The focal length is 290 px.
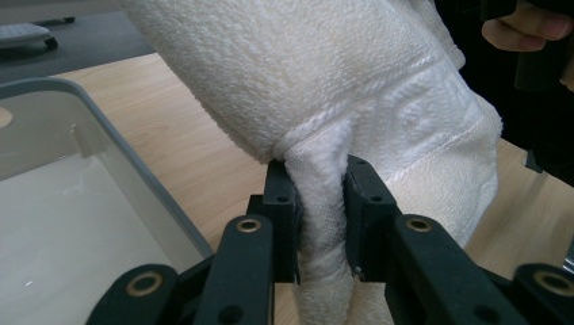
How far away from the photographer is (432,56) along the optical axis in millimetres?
115

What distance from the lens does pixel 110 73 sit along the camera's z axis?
0.436m

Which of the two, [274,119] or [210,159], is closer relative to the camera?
[274,119]

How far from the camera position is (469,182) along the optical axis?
123mm

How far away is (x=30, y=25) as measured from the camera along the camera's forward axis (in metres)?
1.469

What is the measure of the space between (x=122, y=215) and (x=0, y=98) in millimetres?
140

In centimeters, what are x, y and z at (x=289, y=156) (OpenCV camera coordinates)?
(0.1, -0.2, 9.0)

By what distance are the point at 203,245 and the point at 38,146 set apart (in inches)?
9.26

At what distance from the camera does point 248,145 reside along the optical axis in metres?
0.096

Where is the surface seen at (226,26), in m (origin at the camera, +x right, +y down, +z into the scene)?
(-0.016, -0.036, 0.077)

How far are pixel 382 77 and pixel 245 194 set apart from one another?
0.230m

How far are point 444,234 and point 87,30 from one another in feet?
7.081

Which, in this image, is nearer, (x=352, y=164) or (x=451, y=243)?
(x=451, y=243)

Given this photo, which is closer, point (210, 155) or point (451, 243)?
point (451, 243)

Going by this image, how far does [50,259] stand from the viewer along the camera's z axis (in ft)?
0.774

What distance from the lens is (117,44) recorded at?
1.624 meters

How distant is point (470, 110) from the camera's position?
13.4cm

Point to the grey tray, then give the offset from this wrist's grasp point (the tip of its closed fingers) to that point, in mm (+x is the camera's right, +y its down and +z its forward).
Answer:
(102, 203), offset (-185, 31, 163)

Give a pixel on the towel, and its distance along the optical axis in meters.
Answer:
[352, 88], 0.095 meters
